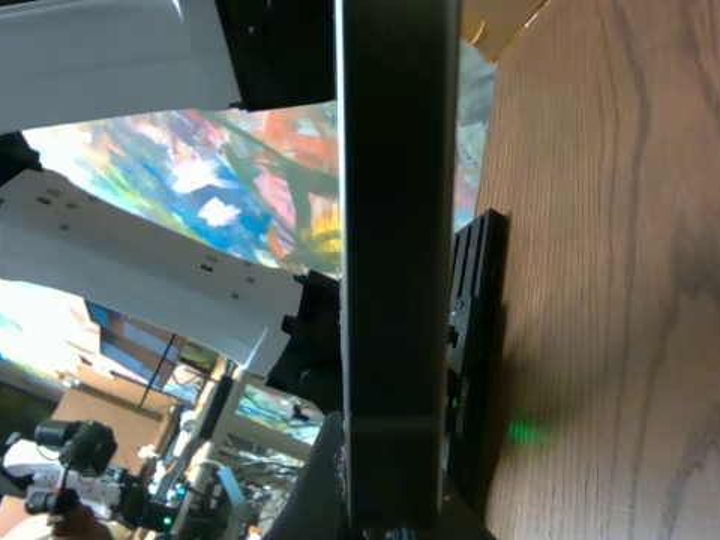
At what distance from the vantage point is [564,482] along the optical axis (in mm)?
284

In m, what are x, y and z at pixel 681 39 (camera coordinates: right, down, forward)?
(0.241, -0.172, 0.363)

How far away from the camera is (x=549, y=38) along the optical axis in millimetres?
574

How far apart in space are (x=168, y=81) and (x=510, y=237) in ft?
1.10

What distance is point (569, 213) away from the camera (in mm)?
392

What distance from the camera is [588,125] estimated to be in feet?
1.39

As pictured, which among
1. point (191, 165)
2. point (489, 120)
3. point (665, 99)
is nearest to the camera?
point (665, 99)

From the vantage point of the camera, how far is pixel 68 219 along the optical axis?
0.28 metres

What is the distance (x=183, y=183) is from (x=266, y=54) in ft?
3.63

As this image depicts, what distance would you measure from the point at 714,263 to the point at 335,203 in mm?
923

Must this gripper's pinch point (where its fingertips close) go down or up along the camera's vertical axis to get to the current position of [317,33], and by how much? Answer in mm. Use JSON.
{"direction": "up", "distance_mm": 131}

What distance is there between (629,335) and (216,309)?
24.9 cm

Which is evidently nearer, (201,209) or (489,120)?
(489,120)

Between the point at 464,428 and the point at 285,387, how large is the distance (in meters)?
0.14

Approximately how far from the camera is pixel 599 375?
0.29 m

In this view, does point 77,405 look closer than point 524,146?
No

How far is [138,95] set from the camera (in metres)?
0.22

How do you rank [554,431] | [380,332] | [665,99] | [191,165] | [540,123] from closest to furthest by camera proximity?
[380,332] < [554,431] < [665,99] < [540,123] < [191,165]

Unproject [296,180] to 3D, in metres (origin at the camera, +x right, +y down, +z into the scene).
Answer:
(-0.146, -0.203, 1.110)

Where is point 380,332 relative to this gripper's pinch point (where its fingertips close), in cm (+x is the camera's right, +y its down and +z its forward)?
(0.4, -2.8, -4.3)

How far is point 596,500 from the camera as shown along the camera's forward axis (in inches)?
10.23

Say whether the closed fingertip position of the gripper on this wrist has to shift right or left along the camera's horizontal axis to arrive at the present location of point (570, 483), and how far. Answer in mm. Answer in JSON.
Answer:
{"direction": "right", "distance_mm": 122}

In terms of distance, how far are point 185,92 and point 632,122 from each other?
328 millimetres

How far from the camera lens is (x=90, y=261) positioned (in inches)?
11.15

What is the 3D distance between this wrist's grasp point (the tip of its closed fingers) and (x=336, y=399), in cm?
24.0

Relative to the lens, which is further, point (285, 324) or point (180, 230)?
point (180, 230)

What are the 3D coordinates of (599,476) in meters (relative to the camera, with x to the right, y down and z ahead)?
(0.130, 0.112, 0.265)
